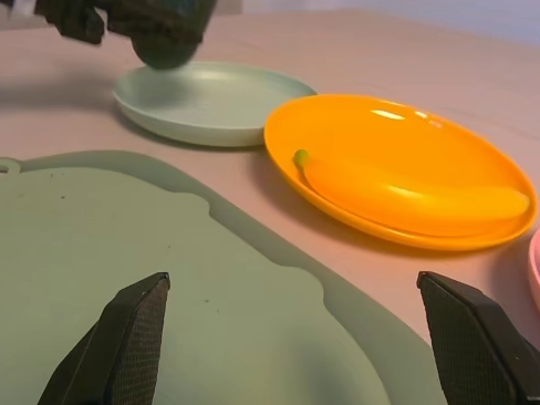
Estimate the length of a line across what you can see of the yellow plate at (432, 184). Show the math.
Physical size ≈ 18.5 cm
Opposite edges: (265, 128), (534, 218)
Apparent size = sqrt((534 - 265)^2 + (218 - 128)^2) = 284 px
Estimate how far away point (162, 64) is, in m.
0.373
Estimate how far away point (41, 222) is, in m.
0.245
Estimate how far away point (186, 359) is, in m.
0.184
